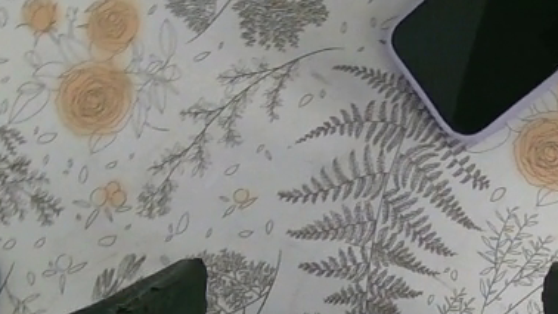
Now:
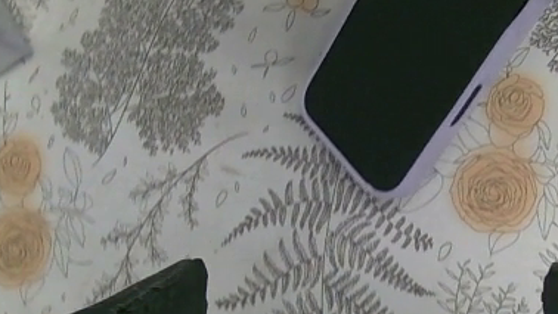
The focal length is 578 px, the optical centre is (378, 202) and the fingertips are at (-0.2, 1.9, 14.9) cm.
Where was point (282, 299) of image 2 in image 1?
[342, 204]
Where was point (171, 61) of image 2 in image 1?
out of view
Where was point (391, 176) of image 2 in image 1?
[469, 124]
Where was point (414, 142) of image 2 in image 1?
[495, 101]
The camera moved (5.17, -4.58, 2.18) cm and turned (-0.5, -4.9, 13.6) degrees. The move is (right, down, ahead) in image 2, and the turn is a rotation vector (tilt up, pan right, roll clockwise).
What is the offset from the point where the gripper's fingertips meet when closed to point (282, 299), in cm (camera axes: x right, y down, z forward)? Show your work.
Match in image 1: (342, 204)
Lens distortion: small
Corrected for the turn = (342, 204) rotated by (0.5, 4.9, -13.6) degrees = (392, 202)
Disparity in x = 392 - 282 = 110 px
Pixels from centre = 392 - 378 = 14 px
Depth = (focal length * move right - pixels from centre * move ahead) / disparity = (578 * 5.17 - 14 * 2.18) / 110 = (2988.26 - 30.52) / 110 = 2957.74 / 110 = 26.9 cm
Right of the camera = (x - centre x) * depth / focal length = (282 - 378) * 26.9 / 578 = -4.5 cm
Down from the camera = (y - centre y) * depth / focal length = (299 - 202) * 26.9 / 578 = 4.5 cm
Offset = (right, down, depth) - fingertips = (-4.5, 4.5, 26.9) - (-0.2, 1.9, 14.9) = (-4.3, 2.6, 12.0) cm
Between the fingers? no
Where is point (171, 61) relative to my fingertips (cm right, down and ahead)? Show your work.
Match in image 1: out of view, so can't triangulate
Depth: about 28.6 cm
Right of the camera = (x - centre x) * depth / focal length = (171 - 378) * 28.6 / 578 = -10.2 cm
Down from the camera = (y - centre y) * depth / focal length = (61 - 202) * 28.6 / 578 = -7.0 cm
Offset = (right, down, depth) - fingertips = (-10.2, -7.0, 28.6) - (-0.2, 1.9, 14.9) = (-10.0, -8.9, 13.7) cm
Between the fingers? no
